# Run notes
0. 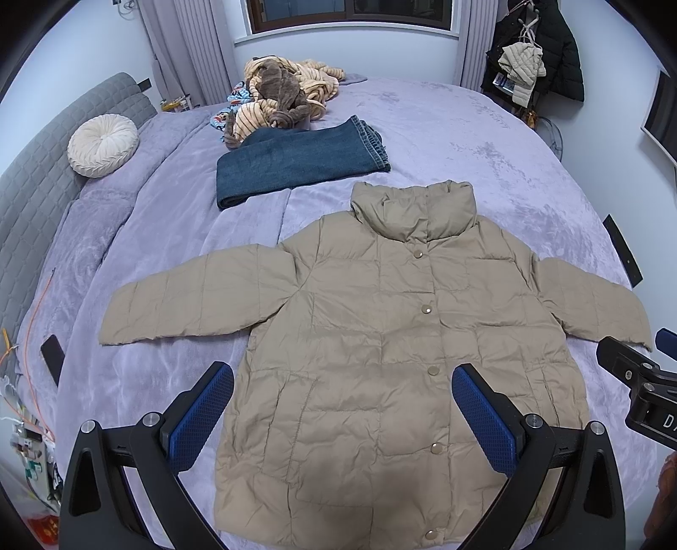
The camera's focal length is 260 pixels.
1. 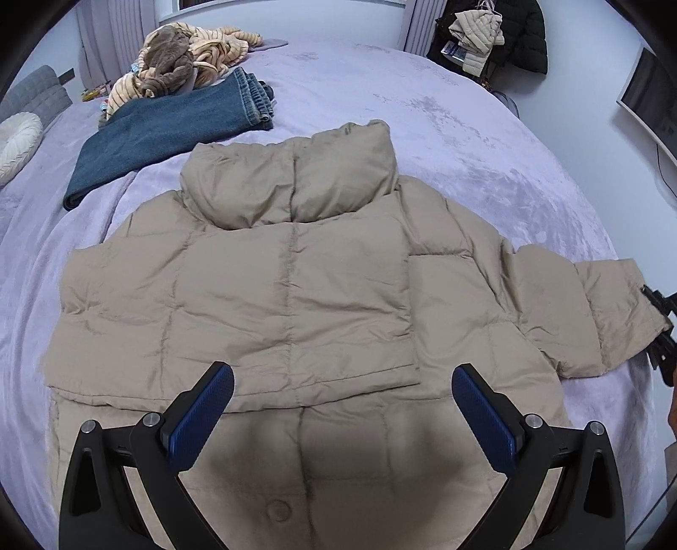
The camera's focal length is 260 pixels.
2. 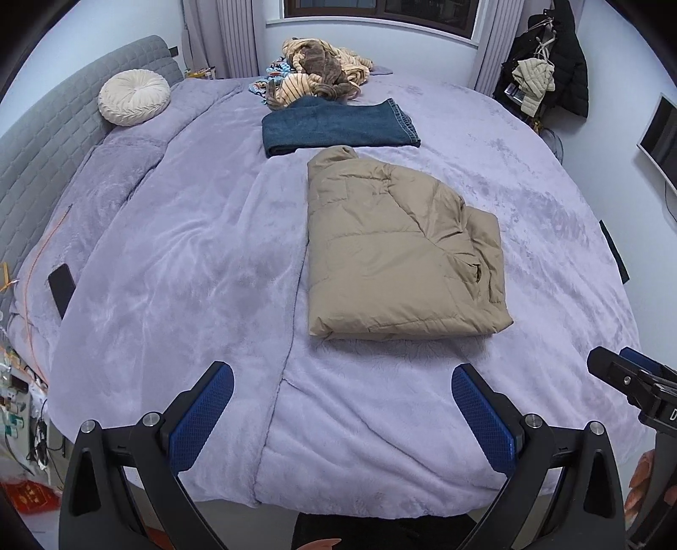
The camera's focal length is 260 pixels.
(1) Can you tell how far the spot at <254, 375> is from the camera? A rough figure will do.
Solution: about 327 mm
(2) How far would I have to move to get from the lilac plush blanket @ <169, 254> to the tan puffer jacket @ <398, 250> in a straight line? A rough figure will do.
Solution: about 390 mm
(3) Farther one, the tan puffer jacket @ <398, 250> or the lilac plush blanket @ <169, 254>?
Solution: the lilac plush blanket
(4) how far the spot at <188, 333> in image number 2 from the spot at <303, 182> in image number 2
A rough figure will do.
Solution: about 370 mm
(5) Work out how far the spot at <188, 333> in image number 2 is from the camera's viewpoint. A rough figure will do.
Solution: about 341 mm
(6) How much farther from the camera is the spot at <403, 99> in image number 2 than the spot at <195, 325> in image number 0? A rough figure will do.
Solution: 469 mm
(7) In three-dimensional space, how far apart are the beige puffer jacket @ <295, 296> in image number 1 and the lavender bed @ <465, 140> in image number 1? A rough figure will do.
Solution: about 449 mm
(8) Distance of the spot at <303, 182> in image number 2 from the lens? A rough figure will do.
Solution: about 519 mm
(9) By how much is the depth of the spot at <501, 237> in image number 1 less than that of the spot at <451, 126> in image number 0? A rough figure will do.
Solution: 460 mm
